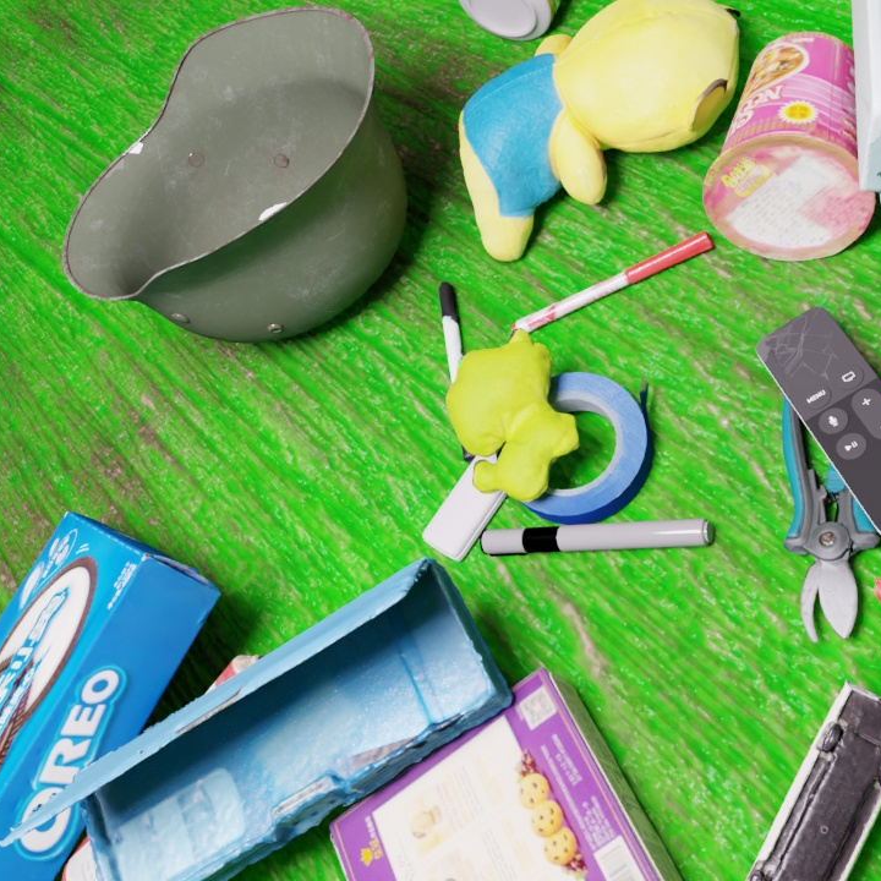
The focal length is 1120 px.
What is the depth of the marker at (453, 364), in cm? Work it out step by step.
Opposite edges: (446, 282), (466, 461)
Real span across the line of sight: about 12.0 cm
Span in the image = sqrt((466 - 446)^2 + (461 - 282)^2) = 180 px
Depth = focal length * real span / span in the image = 1120 * 12.0 / 180 = 74.7 cm
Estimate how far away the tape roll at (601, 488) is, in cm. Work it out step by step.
Opposite edges: (587, 372), (587, 523)
Real span across the line of sight: about 8.9 cm
Span in the image = 523 - 372 = 151 px
Depth = focal length * real span / span in the image = 1120 * 8.9 / 151 = 66.0 cm
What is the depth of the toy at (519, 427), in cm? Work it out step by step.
Opposite edges: (481, 349), (539, 498)
Real span across the line of sight: about 9.3 cm
Span in the image = sqrt((539 - 481)^2 + (498 - 349)^2) = 160 px
Depth = focal length * real span / span in the image = 1120 * 9.3 / 160 = 65.1 cm
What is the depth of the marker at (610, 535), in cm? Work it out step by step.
Opposite edges: (479, 542), (713, 532)
Real span across the line of sight: about 13.3 cm
Span in the image = sqrt((713 - 479)^2 + (542 - 532)^2) = 234 px
Depth = focal length * real span / span in the image = 1120 * 13.3 / 234 = 63.7 cm
